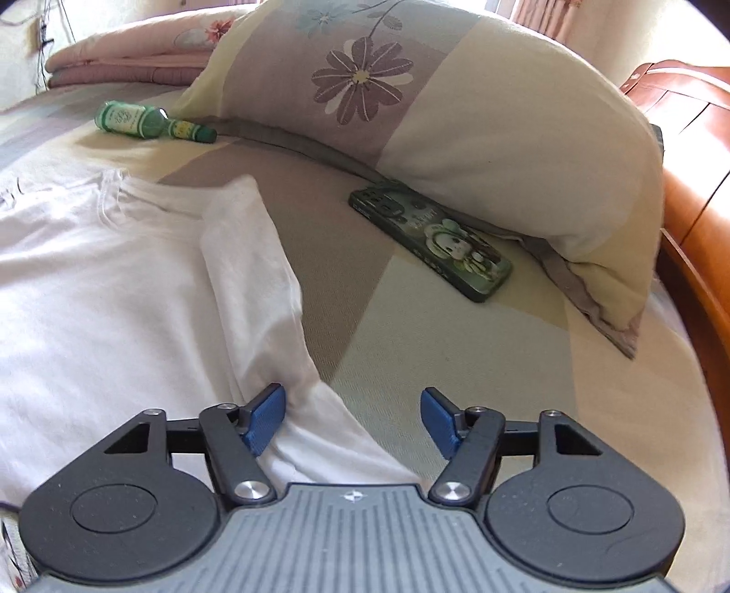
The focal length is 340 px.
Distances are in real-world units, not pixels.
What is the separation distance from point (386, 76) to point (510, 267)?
8.95 inches

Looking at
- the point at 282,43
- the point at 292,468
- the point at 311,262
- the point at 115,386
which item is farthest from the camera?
the point at 282,43

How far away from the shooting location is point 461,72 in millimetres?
262

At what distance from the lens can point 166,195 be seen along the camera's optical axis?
0.874 ft

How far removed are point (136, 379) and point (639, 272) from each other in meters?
0.428

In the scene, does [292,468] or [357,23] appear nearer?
[292,468]

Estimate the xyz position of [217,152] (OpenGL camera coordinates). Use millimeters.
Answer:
(-160, 190, -348)

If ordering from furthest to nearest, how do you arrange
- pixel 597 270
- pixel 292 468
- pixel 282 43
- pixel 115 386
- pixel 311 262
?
pixel 282 43 → pixel 597 270 → pixel 311 262 → pixel 115 386 → pixel 292 468

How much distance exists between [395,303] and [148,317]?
16.4 cm

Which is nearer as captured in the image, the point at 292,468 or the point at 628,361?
the point at 292,468

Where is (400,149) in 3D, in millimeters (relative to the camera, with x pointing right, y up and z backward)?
(48, 163, -311)

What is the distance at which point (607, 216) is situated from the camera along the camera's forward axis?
0.247 m

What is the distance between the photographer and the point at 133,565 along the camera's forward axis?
0.099 feet

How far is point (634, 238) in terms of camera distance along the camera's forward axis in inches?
9.61

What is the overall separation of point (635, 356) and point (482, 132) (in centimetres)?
27.4

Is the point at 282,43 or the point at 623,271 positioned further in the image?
the point at 282,43

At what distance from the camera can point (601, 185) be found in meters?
0.243

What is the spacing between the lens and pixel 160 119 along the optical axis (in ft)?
1.174

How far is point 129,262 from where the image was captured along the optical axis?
8.08 inches

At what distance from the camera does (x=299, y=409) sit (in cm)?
14.1

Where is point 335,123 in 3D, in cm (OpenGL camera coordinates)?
(-1.9, 20.2, -32.3)

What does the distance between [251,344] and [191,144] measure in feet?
1.129

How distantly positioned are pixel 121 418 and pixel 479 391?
8.08 inches
